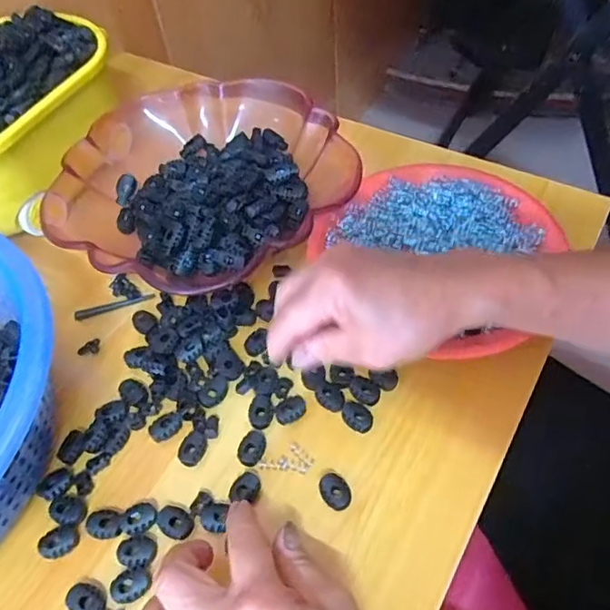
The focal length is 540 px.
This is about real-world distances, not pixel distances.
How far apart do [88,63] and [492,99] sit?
1129 mm

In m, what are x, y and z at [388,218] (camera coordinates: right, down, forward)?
(0.070, -0.072, 0.453)

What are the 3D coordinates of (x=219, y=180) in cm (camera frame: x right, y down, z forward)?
(-7.5, -10.9, 47.4)

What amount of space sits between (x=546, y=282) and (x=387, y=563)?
0.603 feet

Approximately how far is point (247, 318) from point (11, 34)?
0.328m

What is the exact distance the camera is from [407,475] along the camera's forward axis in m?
0.351

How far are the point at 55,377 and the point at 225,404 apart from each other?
138mm

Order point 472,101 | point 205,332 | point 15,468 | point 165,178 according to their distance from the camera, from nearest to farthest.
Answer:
point 15,468 < point 205,332 < point 165,178 < point 472,101

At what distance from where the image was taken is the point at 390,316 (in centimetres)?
28.3

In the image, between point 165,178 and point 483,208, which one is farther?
point 165,178

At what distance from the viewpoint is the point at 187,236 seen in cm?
42.9

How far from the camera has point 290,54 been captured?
1533 mm

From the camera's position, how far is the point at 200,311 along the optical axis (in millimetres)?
421

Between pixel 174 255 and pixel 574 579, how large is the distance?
16.22 inches

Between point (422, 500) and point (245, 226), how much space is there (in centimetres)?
23.8

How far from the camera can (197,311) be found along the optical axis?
0.422 metres

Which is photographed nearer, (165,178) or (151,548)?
(151,548)

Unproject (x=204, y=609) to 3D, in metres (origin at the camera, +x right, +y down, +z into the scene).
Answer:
(-0.047, 0.142, 0.254)

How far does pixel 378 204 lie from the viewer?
462 millimetres

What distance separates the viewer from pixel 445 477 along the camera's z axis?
34.9 centimetres

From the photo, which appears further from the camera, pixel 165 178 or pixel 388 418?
pixel 165 178

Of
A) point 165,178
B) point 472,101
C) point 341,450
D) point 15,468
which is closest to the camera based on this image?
point 15,468

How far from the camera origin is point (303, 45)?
1451mm
